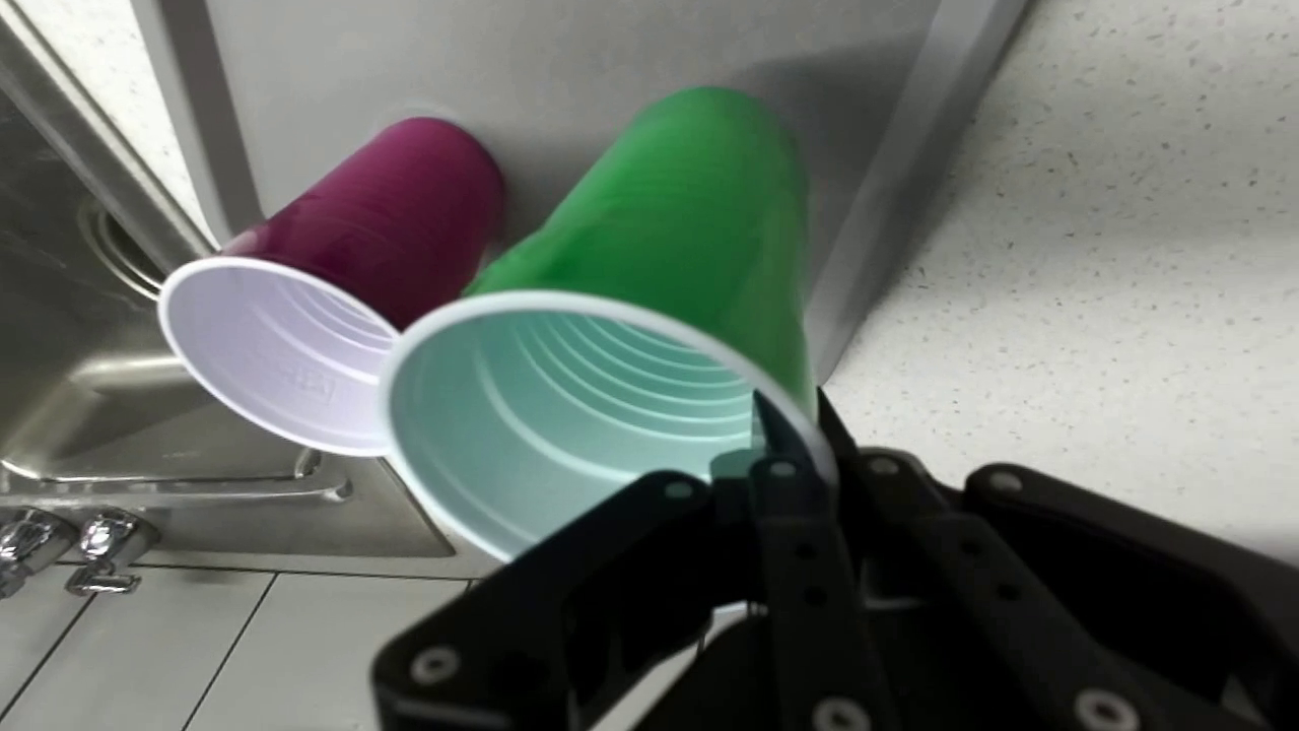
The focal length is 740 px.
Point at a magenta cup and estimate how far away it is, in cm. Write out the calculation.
Location: (286, 311)
Opposite edges: (250, 418), (399, 122)
Size in pixels = √((399 - 250)² + (418 - 122)²) = 331 px
Real size ≈ 12.9 cm
Depth = focal length · real size / size in pixels = 740 · 12.9 / 331 = 28.8 cm
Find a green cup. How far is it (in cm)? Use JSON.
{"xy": [565, 384], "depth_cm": 20.4}
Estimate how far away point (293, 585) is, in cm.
65.9
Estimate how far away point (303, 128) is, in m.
0.321
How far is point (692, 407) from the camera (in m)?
0.210
